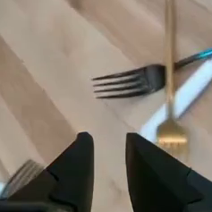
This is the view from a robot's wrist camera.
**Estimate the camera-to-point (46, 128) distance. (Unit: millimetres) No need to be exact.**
305 mm

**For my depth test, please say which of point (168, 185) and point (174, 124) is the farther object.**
point (174, 124)

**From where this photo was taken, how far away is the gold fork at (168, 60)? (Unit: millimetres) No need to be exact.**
262 mm

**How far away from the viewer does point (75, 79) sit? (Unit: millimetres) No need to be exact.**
302 mm

